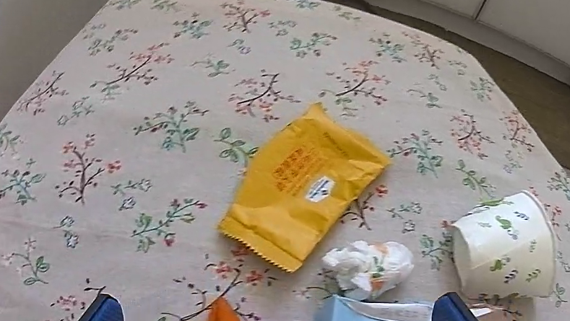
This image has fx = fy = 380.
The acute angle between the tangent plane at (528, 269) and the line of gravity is 59 degrees.
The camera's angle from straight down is 37 degrees.
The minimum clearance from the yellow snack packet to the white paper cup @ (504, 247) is 66 mm.
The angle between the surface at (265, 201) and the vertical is 86 degrees.
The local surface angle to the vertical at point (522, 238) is 80 degrees.
